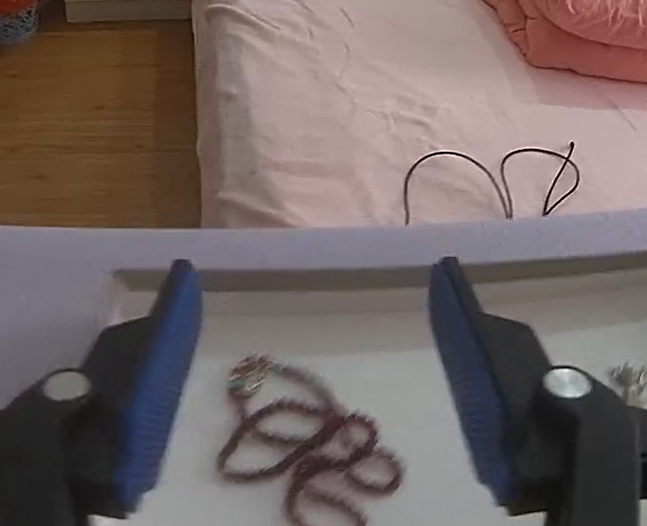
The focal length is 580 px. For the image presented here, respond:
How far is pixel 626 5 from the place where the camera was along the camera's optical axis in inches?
36.07

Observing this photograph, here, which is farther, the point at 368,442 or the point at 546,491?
the point at 368,442

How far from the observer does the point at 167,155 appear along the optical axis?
1.345 m

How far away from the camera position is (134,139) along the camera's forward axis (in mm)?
1365

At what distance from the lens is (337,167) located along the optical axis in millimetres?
791

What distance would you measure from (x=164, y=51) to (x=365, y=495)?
162.7 centimetres

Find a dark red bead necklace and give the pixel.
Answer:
[306, 462]

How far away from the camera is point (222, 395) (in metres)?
0.244

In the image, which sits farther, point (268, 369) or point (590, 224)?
point (590, 224)

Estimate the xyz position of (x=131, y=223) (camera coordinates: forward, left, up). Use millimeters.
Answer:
(1204, 412, 75)

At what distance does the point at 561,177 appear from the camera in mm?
838

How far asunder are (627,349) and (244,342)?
20.0cm

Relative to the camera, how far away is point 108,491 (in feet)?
0.240

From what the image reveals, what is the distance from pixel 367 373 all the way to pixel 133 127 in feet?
4.250

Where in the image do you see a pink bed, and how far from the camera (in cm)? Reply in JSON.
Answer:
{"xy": [462, 44], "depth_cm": 105.3}

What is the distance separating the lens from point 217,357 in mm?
254

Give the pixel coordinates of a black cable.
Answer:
(495,177)

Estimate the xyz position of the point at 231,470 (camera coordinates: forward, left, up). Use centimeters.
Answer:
(22.2, 3.6, -8.5)

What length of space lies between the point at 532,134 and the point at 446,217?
10.96 inches

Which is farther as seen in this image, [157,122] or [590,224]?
[157,122]
